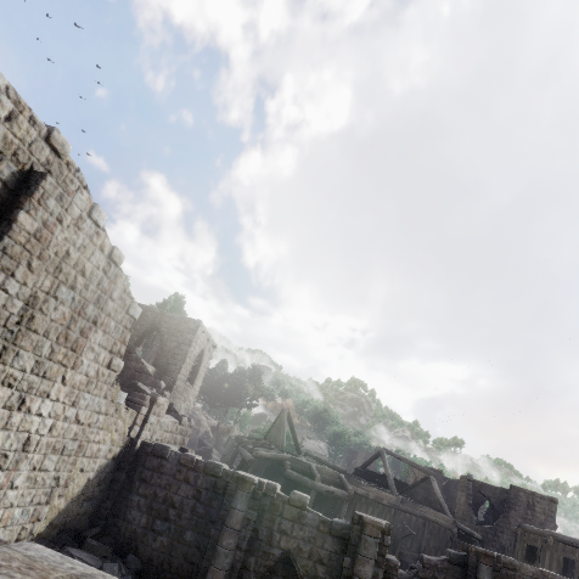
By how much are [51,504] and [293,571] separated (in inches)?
323

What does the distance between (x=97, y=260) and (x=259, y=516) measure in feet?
33.9

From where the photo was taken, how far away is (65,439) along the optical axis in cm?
1159

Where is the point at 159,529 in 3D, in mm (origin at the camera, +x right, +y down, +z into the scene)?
(-4736, 8847, 13770)

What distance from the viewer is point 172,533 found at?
13.7 m

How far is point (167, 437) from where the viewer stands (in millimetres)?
18111

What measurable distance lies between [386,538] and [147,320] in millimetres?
22611

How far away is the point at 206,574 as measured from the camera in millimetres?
12692

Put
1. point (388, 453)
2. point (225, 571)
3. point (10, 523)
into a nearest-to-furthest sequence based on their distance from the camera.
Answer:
1. point (10, 523)
2. point (225, 571)
3. point (388, 453)

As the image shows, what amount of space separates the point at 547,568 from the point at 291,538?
1872 centimetres

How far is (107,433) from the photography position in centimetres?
1357

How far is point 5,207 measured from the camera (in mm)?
8458

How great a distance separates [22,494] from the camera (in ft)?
34.1

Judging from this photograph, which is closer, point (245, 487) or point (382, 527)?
point (382, 527)

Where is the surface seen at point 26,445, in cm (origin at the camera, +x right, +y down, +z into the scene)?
(-702, 422, 1020)

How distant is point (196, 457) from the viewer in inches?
581

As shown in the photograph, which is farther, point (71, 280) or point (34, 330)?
point (71, 280)

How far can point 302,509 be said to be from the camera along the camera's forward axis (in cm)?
1356

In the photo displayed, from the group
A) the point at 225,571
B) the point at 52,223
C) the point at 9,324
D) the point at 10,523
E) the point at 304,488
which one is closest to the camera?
the point at 9,324

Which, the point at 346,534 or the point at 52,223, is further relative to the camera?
the point at 346,534

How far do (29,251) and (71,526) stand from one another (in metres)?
9.77

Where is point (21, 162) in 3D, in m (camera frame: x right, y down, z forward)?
(-5.78, -2.70, 8.62)

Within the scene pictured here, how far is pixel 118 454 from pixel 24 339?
7.09 m
